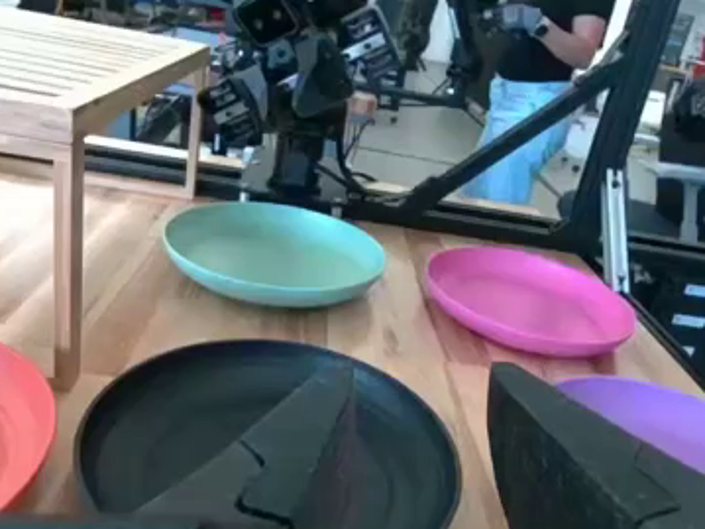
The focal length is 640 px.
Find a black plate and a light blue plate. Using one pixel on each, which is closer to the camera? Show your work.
Black plate: at (173, 411), depth ≈ 36.8 cm
Light blue plate: at (281, 256), depth ≈ 61.6 cm
Comparison: 36.8 < 61.6
Closer: black plate
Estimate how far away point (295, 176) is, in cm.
74.3
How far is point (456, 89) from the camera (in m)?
2.19
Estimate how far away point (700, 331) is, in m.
0.86
